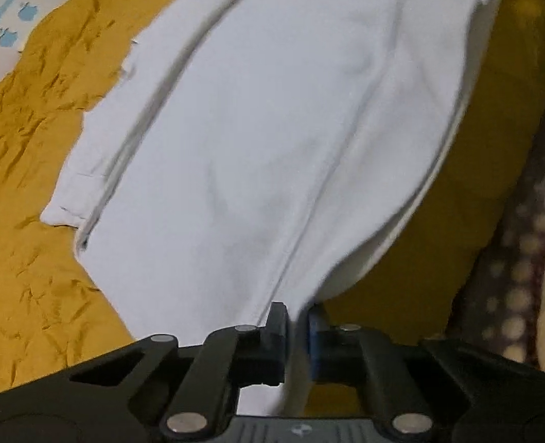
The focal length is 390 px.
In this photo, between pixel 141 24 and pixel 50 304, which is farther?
pixel 141 24

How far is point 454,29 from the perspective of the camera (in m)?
0.174

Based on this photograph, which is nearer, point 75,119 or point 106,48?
point 75,119

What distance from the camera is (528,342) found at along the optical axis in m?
0.196

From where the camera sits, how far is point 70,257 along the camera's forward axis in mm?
398

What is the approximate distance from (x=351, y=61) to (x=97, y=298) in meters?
0.272

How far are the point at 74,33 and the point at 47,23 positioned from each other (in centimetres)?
30.0

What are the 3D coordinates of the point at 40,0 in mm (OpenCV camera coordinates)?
(-1256, -1159, 1506)

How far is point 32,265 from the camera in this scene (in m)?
0.488

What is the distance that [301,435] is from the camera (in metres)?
0.060

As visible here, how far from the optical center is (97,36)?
3.369ft

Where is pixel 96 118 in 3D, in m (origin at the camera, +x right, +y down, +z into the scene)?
(-0.284, -0.163, 0.553)

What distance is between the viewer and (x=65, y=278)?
381 mm

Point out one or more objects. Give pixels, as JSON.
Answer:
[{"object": "white garment", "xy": [279, 98]}, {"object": "mustard yellow sheet", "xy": [27, 165]}]

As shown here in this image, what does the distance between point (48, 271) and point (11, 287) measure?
17.6cm

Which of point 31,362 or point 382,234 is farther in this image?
point 31,362

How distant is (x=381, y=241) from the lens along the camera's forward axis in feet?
0.462

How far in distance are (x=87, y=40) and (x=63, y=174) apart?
80.2 cm
